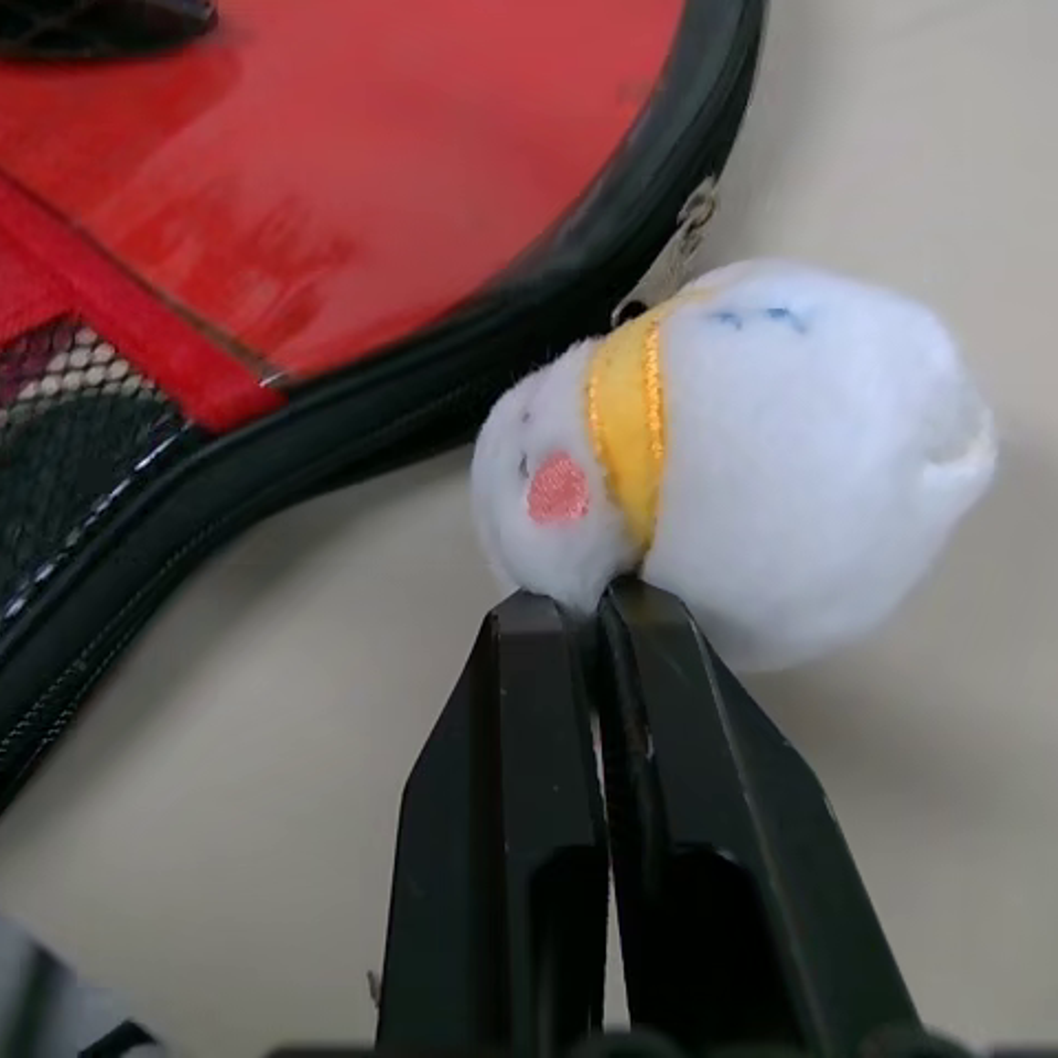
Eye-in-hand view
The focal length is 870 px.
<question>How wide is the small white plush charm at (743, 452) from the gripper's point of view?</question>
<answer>5.2 centimeters</answer>
